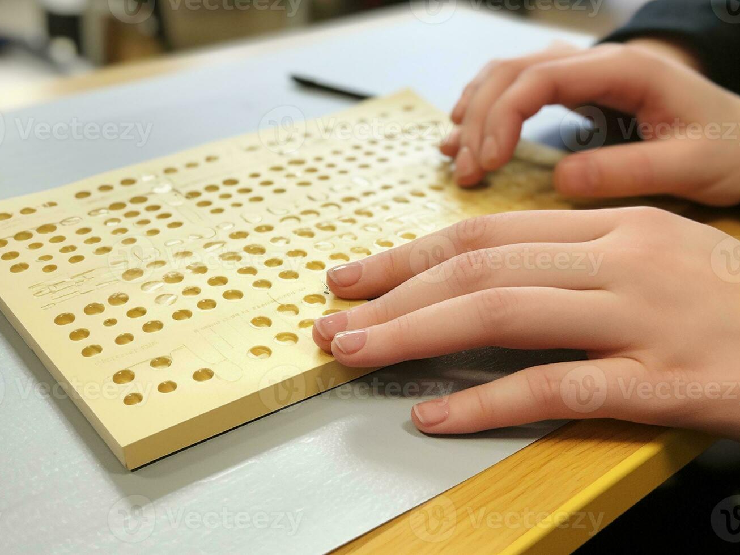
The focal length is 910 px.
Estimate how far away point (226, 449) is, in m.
0.326
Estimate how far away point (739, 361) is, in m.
0.347
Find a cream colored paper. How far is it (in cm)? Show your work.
Pixel: (217, 265)
Endpoints: (24, 335), (549, 151)
Size in the image = √((549 − 24)² + (335 − 151)²) = 556 px
True size ≈ 24.1 cm
Distance = focal length × true size ÷ size in the image = 910 × 24.1 ÷ 556 = 39.4 cm
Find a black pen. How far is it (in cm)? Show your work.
Pixel: (329, 88)
Endpoints: (290, 77), (370, 97)
Size in the image = √((370 − 290)² + (97 − 77)²) = 82 px
True size ≈ 5.5 cm
Distance = focal length × true size ÷ size in the image = 910 × 5.5 ÷ 82 = 61.0 cm
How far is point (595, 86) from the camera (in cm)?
48.0
